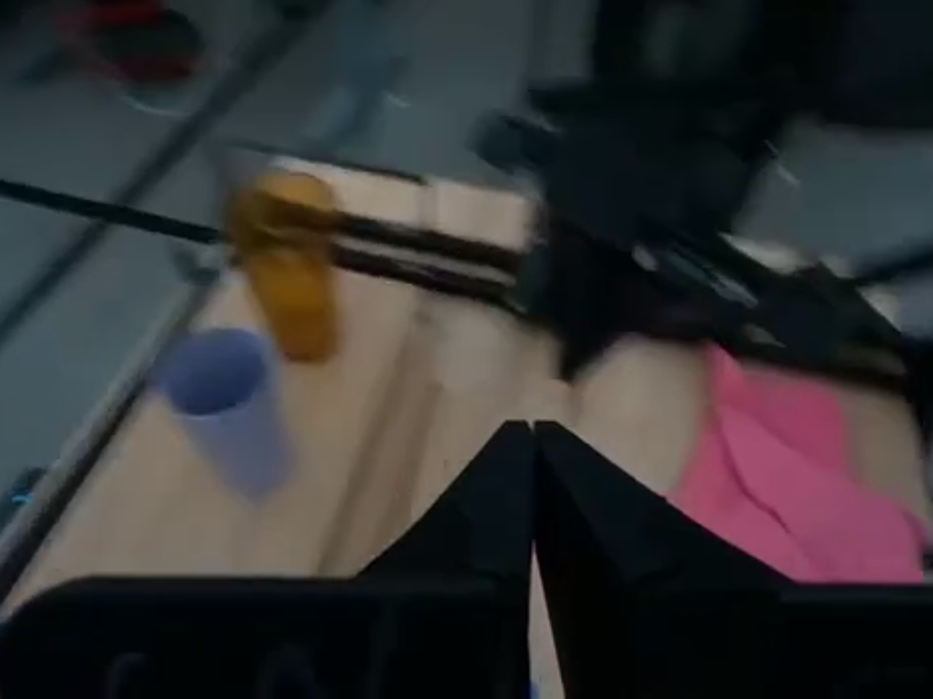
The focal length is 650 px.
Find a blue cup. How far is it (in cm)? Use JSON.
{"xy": [220, 370], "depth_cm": 46.6}
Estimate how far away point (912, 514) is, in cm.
57.6
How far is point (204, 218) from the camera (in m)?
2.02
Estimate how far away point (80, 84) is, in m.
2.43
